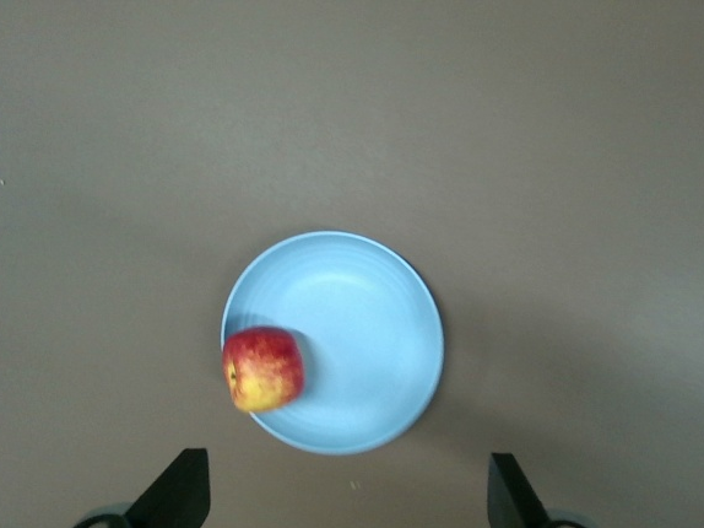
estimated width of the apple:
2.6 inches
